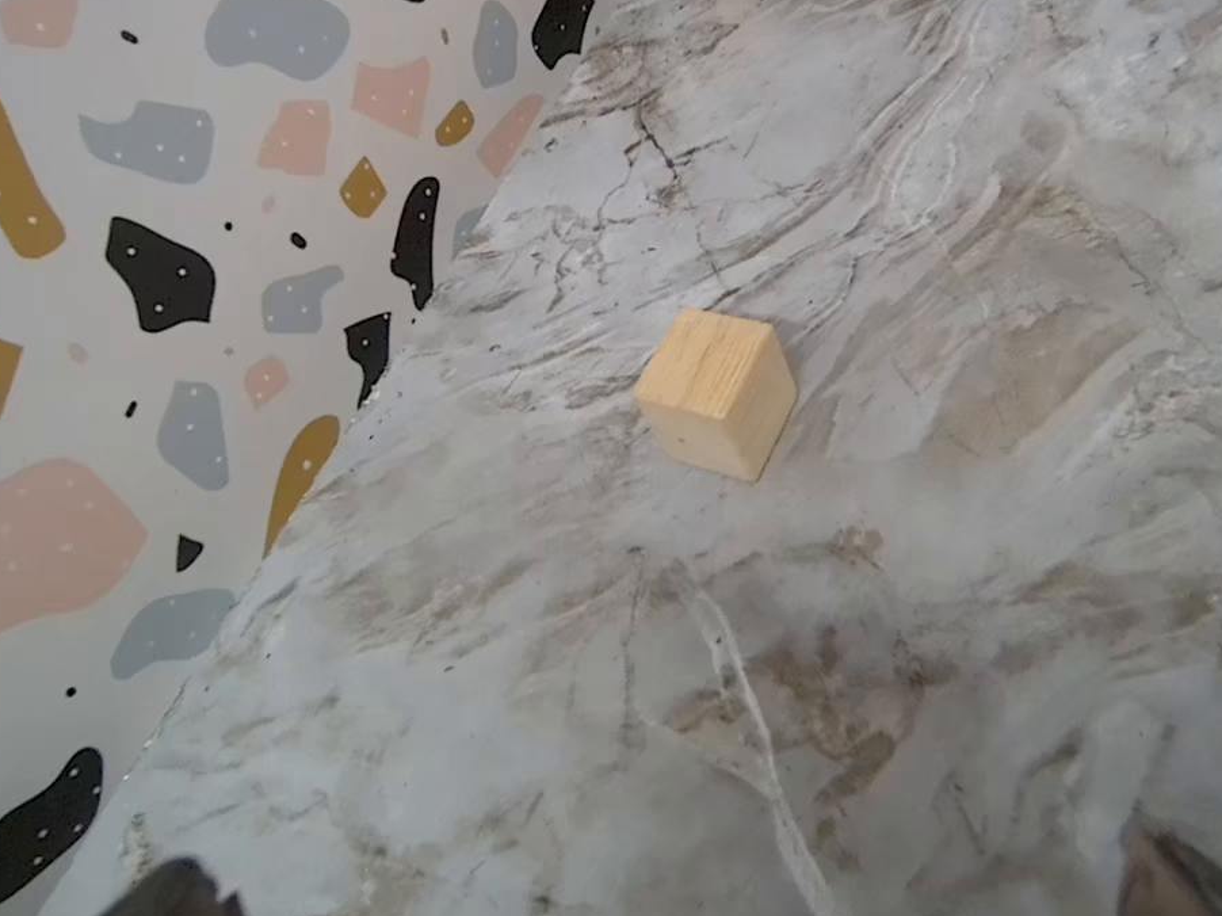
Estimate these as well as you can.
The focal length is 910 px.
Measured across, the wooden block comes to 3.9 centimetres.
